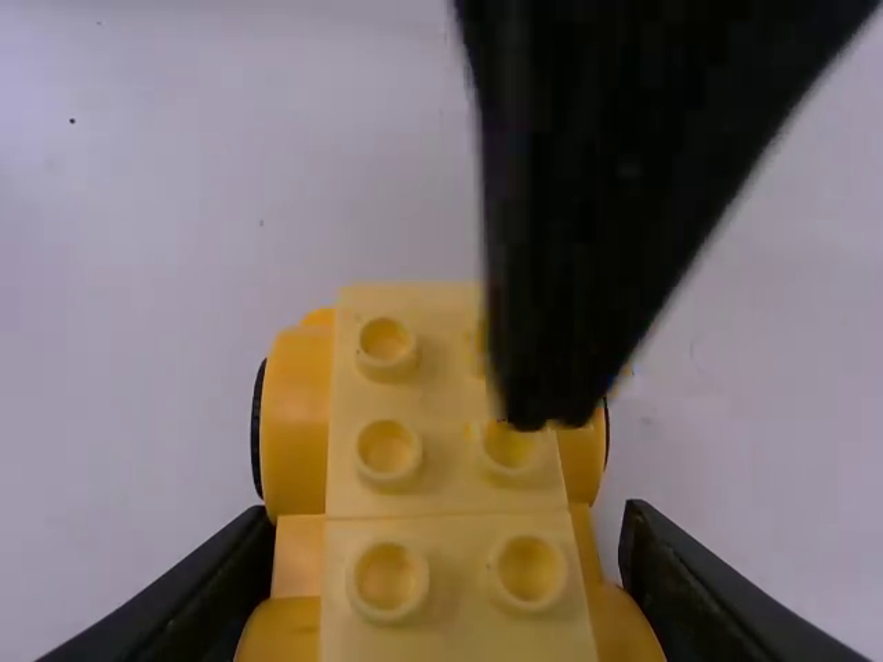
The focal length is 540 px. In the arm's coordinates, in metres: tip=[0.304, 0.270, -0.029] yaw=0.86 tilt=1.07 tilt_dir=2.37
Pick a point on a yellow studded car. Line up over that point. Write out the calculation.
Yellow studded car: at (444, 476)
Spot straight below the gripper: (447, 535)
Offset right in the image ≈ -0.004 m
Offset up in the image ≈ -0.003 m
Image right, in the arm's axes = (cos(yaw), sin(yaw)) = (cos(0.86), sin(0.86)) = (0.652, 0.758)
Image up, in the arm's axes = (-sin(yaw), cos(yaw)) = (-0.758, 0.652)
Move = offset right × image right + offset up × image up = -0.004 × (0.652, 0.758) + (-0.003) × (-0.758, 0.652) = (0.000, -0.005) m
New position = tip + move = (0.304, 0.270) + (0.000, -0.005) = (0.304, 0.265) m
Length of the move = √(0.000² + (-0.005)²) = 0.005 m
Lined up already (within 0.02 m)? 0.005 < 0.02, so yes
